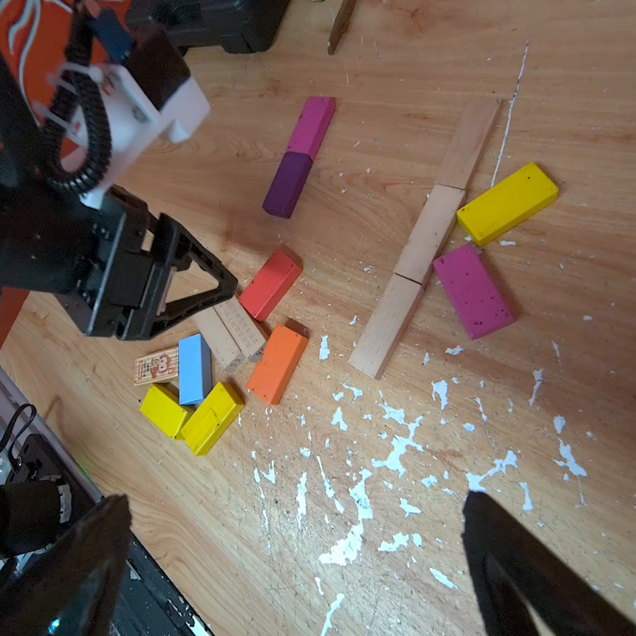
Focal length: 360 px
To make the magenta block located at x=317, y=113's bounding box enclose the purple block located at x=476, y=299 as well, do you extend it on the left or right side?
right
Which direction should the yellow block located at x=526, y=191 be nudged, right or left, to bring it sideways toward the red block located at x=278, y=274 in the picture?
left
Would it be a mistake to describe the red block located at x=278, y=274 as being to the left of the yellow block located at x=526, y=191 in this photo?
no
If this photo were rotated 90 degrees counterclockwise, would the purple block located at x=476, y=299 end up above or below the magenta block located at x=317, y=113?
above
